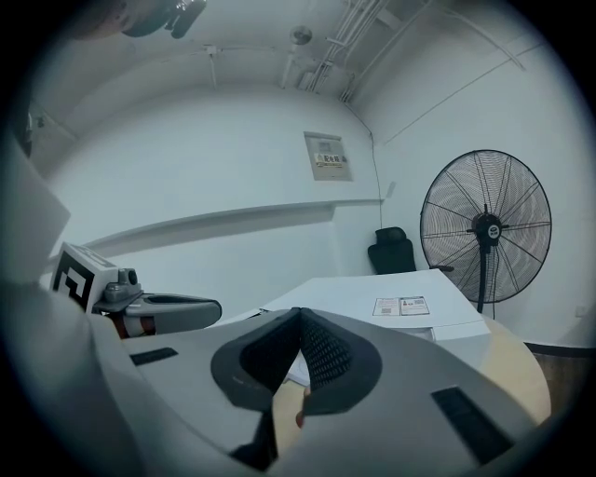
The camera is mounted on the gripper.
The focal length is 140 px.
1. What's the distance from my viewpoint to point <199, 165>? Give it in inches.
It's roughly 34.3 inches from the lens.
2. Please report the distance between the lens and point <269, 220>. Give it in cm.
Around 115.7 centimeters.
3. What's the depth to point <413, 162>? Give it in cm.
Point <413, 162> sits about 107.4 centimeters away.
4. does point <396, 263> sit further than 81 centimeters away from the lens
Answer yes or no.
yes
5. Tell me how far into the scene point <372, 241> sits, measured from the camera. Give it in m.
It's roughly 1.372 meters from the lens.
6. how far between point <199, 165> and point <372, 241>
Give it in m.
Approximately 1.714 meters.
